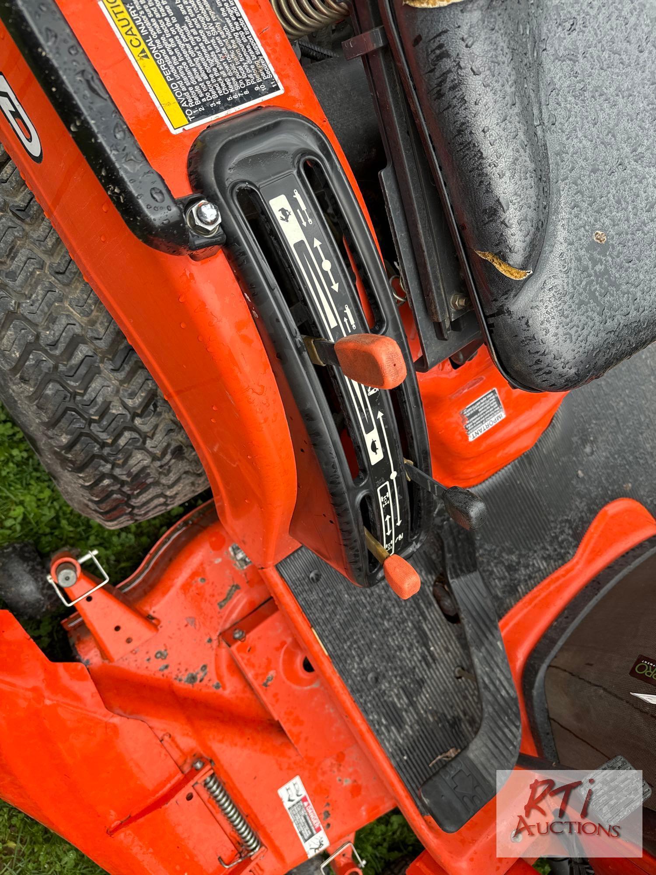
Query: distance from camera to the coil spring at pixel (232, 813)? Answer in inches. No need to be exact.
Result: 43 inches
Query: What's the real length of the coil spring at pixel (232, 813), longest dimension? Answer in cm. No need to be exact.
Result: 11 centimeters
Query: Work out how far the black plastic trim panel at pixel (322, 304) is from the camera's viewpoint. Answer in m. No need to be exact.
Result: 0.77 meters
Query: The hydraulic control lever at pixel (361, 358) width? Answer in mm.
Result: 39 millimeters
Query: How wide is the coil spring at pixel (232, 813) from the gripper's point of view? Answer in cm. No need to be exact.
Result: 2 centimeters
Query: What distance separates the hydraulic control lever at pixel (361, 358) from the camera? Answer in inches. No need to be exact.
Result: 28 inches
